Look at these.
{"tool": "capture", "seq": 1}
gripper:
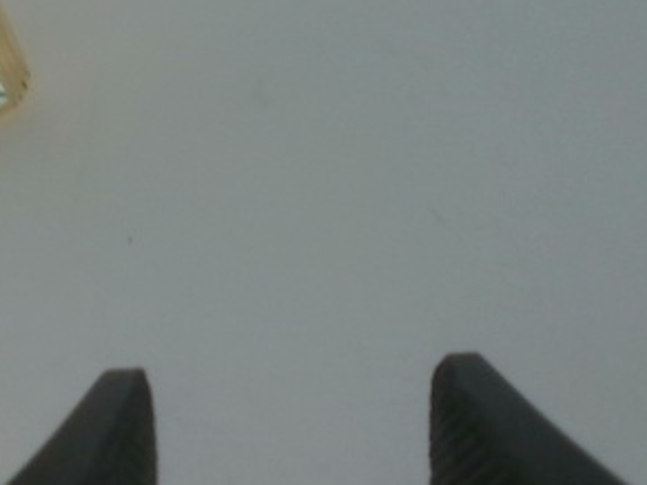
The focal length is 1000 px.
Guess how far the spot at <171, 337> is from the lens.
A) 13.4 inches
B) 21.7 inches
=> A
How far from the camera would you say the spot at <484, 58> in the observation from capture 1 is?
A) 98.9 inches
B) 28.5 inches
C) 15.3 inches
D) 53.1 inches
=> C
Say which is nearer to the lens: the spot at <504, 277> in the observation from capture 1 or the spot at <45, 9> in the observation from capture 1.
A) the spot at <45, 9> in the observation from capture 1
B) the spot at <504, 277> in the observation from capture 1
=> B
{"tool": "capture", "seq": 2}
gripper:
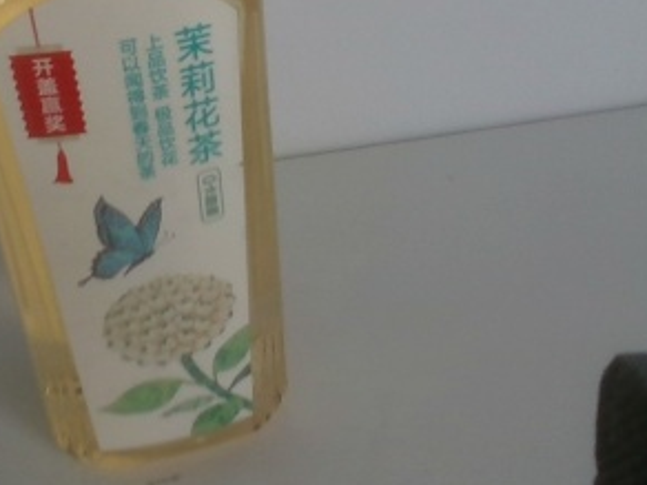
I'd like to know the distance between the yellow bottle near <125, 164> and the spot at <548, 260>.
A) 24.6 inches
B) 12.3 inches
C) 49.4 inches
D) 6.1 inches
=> D
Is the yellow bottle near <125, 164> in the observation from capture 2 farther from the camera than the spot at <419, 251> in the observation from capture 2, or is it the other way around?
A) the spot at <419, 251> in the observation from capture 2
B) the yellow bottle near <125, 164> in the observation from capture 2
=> A
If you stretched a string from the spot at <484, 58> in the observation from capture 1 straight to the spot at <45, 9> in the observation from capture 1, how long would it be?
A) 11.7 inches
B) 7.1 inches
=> B
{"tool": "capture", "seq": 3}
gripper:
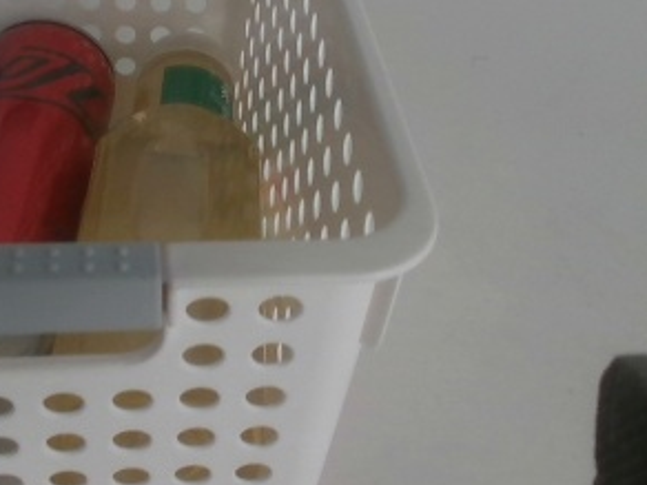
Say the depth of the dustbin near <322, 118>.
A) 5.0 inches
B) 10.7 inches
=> B
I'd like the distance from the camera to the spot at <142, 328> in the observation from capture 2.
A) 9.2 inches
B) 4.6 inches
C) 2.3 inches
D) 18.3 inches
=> A
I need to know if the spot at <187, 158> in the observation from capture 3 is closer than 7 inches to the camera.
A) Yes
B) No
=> B
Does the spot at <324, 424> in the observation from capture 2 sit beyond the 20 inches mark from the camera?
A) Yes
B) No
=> B
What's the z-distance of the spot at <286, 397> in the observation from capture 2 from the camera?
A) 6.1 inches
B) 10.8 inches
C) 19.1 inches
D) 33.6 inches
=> B
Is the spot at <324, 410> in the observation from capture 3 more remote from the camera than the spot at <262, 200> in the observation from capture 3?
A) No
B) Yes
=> A
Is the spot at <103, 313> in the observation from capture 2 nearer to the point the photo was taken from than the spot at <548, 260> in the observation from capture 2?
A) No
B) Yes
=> B
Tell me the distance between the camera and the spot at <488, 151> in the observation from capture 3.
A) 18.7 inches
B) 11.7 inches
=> A
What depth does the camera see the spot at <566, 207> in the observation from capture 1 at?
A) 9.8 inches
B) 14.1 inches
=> B
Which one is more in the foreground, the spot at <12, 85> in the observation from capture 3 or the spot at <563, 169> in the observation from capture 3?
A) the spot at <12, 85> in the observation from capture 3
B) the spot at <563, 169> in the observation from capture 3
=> A
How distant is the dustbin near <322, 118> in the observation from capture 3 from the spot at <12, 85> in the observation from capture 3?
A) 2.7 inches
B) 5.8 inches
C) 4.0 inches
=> B
